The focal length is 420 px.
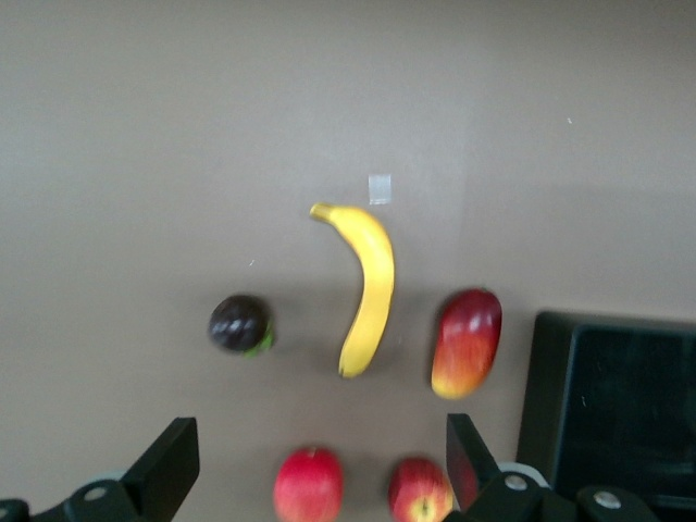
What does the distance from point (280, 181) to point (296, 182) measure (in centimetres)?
1.8

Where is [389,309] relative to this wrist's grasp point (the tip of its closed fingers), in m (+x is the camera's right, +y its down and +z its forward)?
(0.053, -0.013, 0.310)

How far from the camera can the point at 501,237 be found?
464mm

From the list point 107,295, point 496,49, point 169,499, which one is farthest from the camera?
point 107,295

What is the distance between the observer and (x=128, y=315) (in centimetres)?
47.7

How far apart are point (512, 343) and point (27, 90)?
59.9 centimetres

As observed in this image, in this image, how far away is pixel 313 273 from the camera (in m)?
0.470

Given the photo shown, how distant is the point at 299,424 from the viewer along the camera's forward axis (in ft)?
1.613

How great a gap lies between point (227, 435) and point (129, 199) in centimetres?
29.2

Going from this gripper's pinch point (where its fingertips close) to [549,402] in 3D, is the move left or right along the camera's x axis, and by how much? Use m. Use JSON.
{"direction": "right", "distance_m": 0.208}

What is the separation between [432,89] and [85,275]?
17.11 inches

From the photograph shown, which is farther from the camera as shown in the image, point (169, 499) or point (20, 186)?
point (20, 186)

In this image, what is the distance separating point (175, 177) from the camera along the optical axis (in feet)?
1.504

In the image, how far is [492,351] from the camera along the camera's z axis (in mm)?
433

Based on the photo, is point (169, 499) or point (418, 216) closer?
point (169, 499)

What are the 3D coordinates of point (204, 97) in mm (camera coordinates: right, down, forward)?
(-156, -180, 448)

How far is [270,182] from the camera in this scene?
0.458 m

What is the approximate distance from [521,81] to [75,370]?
0.594 m

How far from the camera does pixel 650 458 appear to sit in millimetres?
493

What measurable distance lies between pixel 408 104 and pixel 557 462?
1.262 ft

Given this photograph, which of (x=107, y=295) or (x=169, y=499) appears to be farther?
(x=107, y=295)

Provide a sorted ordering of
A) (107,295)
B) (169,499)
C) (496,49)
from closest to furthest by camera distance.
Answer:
(169,499), (496,49), (107,295)

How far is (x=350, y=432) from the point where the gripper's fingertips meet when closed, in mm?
354

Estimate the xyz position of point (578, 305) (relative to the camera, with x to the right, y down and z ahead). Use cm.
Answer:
(25.6, 4.4, 47.4)

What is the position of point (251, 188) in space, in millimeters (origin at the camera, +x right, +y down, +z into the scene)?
(-109, -84, 459)

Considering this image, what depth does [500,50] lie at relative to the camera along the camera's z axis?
1.443 feet

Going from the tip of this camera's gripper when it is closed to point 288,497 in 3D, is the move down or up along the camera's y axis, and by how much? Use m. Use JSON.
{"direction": "down", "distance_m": 0.179}
